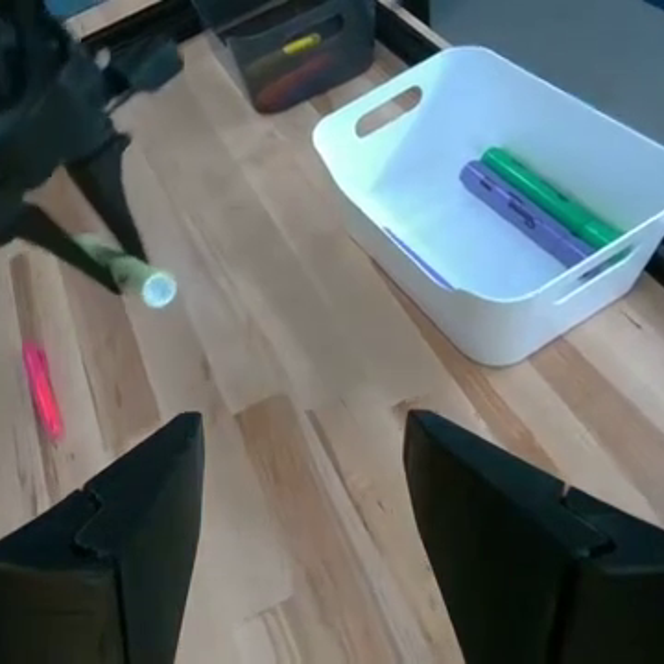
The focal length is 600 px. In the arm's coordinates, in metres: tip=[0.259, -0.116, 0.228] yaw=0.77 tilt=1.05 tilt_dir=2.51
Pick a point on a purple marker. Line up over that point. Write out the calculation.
Purple marker: pixel (526, 213)
Spot straight below the gripper: (408, 656)
Gap right in the image ~ 0.118 m
Gap up in the image ~ 0.254 m
Image right, in the arm's axes = (cos(yaw), sin(yaw)) = (cos(0.77), sin(0.77)) = (0.718, 0.696)
Image up, in the arm's axes = (-sin(yaw), cos(yaw)) = (-0.696, 0.718)
Move = gap right * image right + gap up * image up = 0.118 * (0.718, 0.696) + 0.254 * (-0.696, 0.718) = (-0.092, 0.265) m
Goal = tip + move = (0.259, -0.116) + (-0.092, 0.265) = (0.167, 0.149) m
Distance to move = sqrt((-0.092)**2 + 0.265**2) = 0.281 m
Lined up before the move (within 0.02 m)? 0.281 >= 0.02, so no
